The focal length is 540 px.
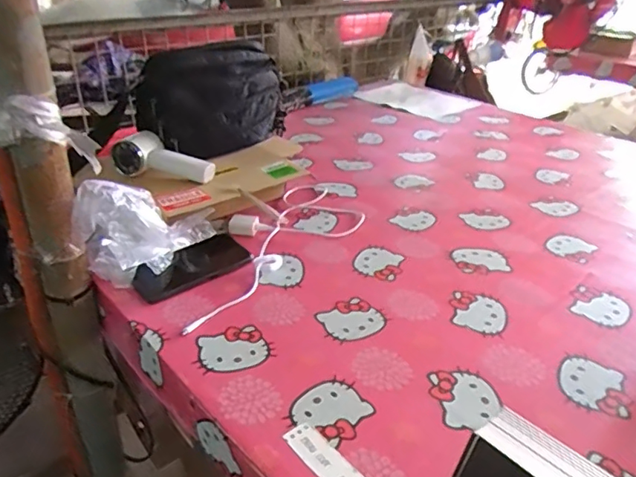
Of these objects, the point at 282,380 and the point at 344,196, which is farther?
the point at 344,196

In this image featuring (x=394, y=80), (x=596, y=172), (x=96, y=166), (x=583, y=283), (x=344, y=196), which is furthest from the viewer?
(x=394, y=80)

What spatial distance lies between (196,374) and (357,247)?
332 millimetres

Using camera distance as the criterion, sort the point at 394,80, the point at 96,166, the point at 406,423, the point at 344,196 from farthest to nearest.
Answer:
the point at 394,80, the point at 344,196, the point at 96,166, the point at 406,423

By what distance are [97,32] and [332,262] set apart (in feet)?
2.538

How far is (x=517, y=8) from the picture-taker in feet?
6.696

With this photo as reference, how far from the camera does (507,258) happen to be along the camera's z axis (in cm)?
82.5

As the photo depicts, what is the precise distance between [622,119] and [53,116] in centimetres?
222.7

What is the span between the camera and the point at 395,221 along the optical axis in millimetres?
921

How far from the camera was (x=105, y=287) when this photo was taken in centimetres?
71.6

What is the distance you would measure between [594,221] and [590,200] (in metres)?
0.081

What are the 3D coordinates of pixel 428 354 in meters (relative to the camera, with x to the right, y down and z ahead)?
(0.128, 0.135, 0.635)

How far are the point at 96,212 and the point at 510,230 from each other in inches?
25.24

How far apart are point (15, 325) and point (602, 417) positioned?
1121 millimetres

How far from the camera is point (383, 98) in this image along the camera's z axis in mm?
1566

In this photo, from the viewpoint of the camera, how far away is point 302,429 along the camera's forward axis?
1.762 ft

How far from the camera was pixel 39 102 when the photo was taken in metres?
0.578

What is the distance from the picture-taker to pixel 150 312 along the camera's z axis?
2.284 feet

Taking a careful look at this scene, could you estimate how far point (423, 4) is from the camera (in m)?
1.822

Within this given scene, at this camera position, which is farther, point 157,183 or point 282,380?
point 157,183

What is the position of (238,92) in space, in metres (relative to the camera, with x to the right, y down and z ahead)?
(-0.137, -0.250, 0.928)

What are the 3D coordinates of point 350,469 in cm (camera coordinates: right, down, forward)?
(3.0, 21.2, 49.9)

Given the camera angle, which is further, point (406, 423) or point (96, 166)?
point (96, 166)
